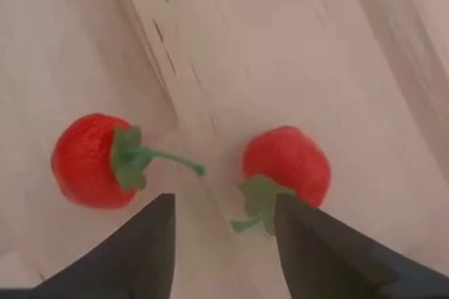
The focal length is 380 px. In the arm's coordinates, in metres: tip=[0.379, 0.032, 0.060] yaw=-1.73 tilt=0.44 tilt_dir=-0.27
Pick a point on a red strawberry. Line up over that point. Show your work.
Red strawberry: pixel (100, 159)
Spot straight below the gripper: (207, 191)
Gap right in the picture ≈ -0.044 m
Gap up in the picture ≈ 0.014 m
Picture right, in the arm's axes = (cos(yaw), sin(yaw)) = (cos(-1.73), sin(-1.73)) = (-0.159, -0.987)
Picture up, in the arm's axes = (-sin(yaw), cos(yaw)) = (0.987, -0.159)
Move = gap right × picture right + gap up × picture up = -0.044 × (-0.159, -0.987) + 0.014 × (0.987, -0.159) = (0.021, 0.041) m
New position = tip + move = (0.379, 0.032) + (0.021, 0.041) = (0.400, 0.073) m
Length of the move = √(0.021² + 0.041²) = 0.046 m
Lined up before moving (within 0.02 m)? 0.046 ≥ 0.02, so no
